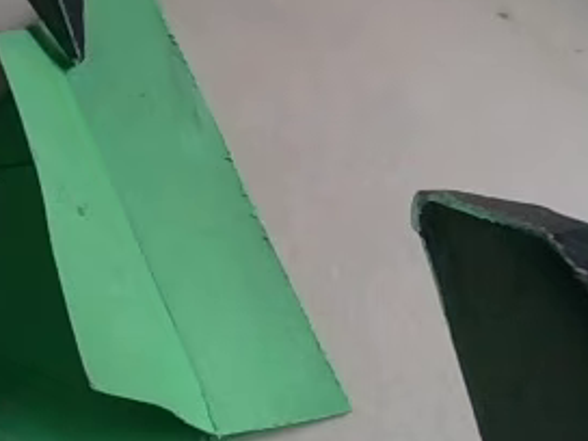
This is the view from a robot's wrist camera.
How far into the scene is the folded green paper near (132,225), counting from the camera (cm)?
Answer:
About 18.7 centimetres.
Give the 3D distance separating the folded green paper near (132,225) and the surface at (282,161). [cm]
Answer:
About 4.1 centimetres.
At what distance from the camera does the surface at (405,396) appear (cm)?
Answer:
About 17.8 centimetres.
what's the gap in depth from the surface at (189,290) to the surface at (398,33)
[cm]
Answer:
About 5.7 centimetres.
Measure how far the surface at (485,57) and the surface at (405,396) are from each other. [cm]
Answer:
About 10.6 centimetres.
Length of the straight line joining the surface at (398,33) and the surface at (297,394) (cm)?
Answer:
About 11.1 centimetres.
